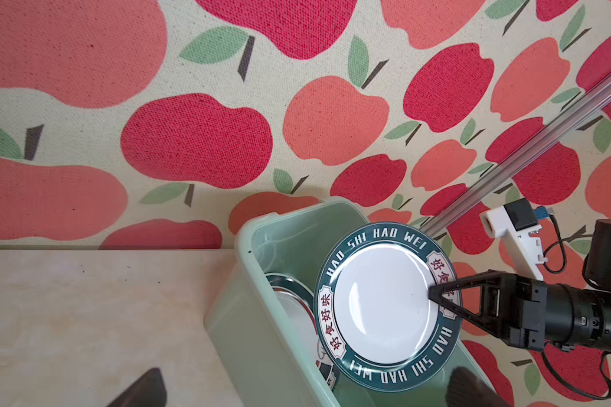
<question>How far is the lettered plate at pixel (x=387, y=333) in front of your fingers, counting only the direction they point? (in cm)</question>
<answer>19.1 centimeters</answer>
<question>how far left-right is the lettered plate at pixel (x=387, y=333) relative to the hand
(in cm)</question>
<answer>right 10.0 centimeters</answer>
